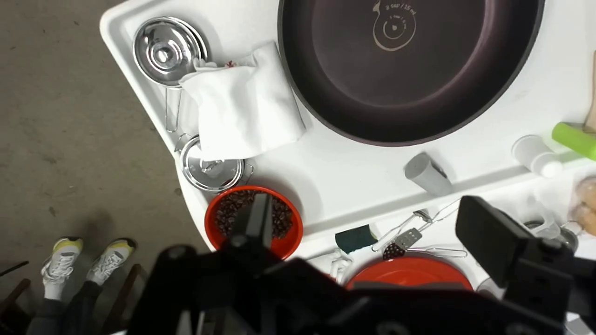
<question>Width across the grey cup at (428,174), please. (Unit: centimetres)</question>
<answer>roughly 4.4 cm</answer>
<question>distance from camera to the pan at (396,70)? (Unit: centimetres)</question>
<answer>roughly 48.7 cm</answer>
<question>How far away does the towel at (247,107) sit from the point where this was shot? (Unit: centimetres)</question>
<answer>roughly 48.7 cm</answer>
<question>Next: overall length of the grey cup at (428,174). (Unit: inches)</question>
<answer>roughly 3.0 in</answer>
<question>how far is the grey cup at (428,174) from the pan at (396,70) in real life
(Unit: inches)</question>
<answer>roughly 6.4 in</answer>
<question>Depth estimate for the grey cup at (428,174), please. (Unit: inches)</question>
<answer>roughly 20.2 in</answer>
